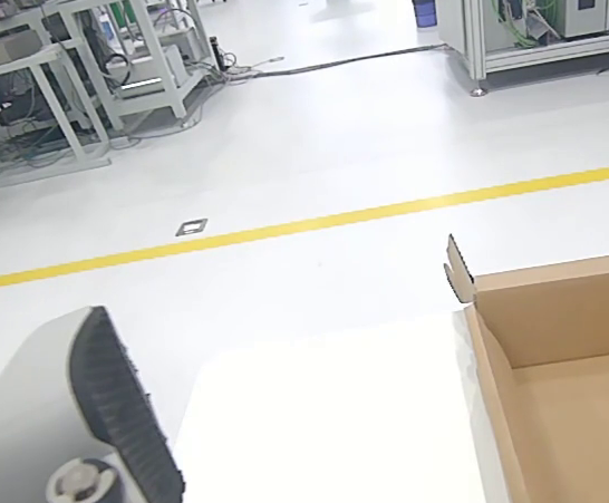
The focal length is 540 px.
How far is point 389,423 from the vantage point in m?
0.382

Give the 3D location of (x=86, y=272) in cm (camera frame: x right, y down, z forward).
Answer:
(-88.9, 9.3, 231.9)

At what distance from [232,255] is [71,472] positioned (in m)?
2.078

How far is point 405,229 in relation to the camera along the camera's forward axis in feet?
6.524

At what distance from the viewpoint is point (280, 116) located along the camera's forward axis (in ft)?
11.237

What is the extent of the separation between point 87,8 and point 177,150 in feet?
3.425

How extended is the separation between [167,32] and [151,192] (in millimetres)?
1673

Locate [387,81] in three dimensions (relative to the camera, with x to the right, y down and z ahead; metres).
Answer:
(0.526, -1.054, 3.485)

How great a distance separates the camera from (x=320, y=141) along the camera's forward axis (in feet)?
9.588

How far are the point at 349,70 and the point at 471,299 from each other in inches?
145.89

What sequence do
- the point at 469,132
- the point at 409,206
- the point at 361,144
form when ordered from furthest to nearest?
the point at 361,144 > the point at 469,132 > the point at 409,206

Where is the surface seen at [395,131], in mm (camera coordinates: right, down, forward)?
(467, -611, 2805)

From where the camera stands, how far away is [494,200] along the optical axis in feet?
6.556

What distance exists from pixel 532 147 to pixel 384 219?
0.780m

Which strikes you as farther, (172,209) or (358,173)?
(172,209)

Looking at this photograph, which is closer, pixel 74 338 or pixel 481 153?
pixel 74 338

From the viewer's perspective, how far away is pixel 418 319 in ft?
1.546

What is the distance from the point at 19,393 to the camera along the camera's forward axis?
0.088 m

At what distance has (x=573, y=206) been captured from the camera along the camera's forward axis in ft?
5.998

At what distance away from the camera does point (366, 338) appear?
46.8 cm

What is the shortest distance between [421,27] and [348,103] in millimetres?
1651

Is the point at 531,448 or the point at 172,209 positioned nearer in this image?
the point at 531,448

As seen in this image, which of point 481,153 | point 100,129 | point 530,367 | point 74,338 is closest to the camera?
point 74,338
